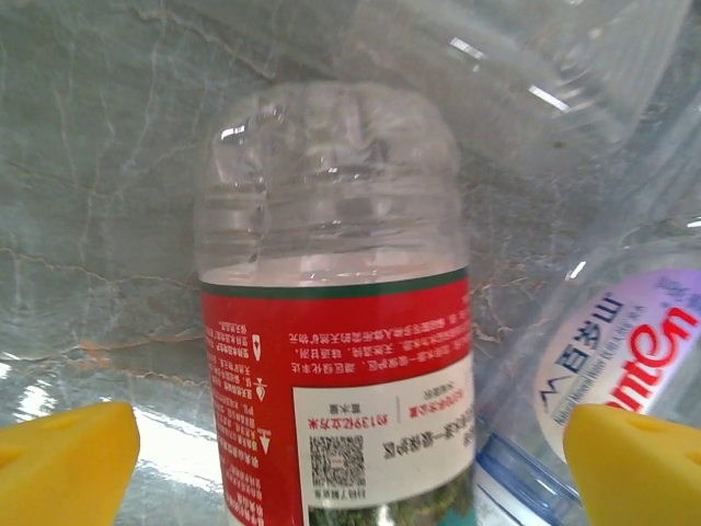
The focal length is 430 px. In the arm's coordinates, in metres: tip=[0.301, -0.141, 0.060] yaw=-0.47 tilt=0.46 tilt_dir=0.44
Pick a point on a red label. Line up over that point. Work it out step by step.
Red label: at (340, 372)
Spot straight below the gripper: (350, 423)
Error right in the image ≈ -0.005 m
Error up in the image ≈ 0.015 m
Image right, in the arm's axes = (cos(yaw), sin(yaw)) = (cos(-0.47), sin(-0.47)) = (0.892, -0.453)
Image up, in the arm's axes = (-sin(yaw), cos(yaw)) = (0.453, 0.892)
Move = error right × image right + error up × image up = -0.005 × (0.892, -0.453) + 0.015 × (0.453, 0.892) = (0.002, 0.016) m
Goal = tip + move = (0.301, -0.141) + (0.002, 0.016) = (0.303, -0.125) m
Length of the move = √(0.002² + 0.016²) = 0.016 m
Already lined up (within 0.02 m)? 0.016 < 0.02, so yes
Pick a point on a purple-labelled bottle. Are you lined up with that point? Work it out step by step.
Purple-labelled bottle: at (641, 340)
Spot straight below the gripper: (350, 423)
Error right in the image ≈ 0.080 m
Error up in the image ≈ 0.011 m
Image right, in the arm's axes = (cos(yaw), sin(yaw)) = (cos(-0.47), sin(-0.47)) = (0.892, -0.453)
Image up, in the arm's axes = (-sin(yaw), cos(yaw)) = (0.453, 0.892)
Move = error right × image right + error up × image up = 0.080 × (0.892, -0.453) + 0.011 × (0.453, 0.892) = (0.076, -0.026) m
Goal = tip + move = (0.301, -0.141) + (0.076, -0.026) = (0.377, -0.167) m
Length of the move = √(0.076² + (-0.026)²) = 0.080 m
Lined up (within 0.02 m)? 0.080 ≥ 0.02, so no
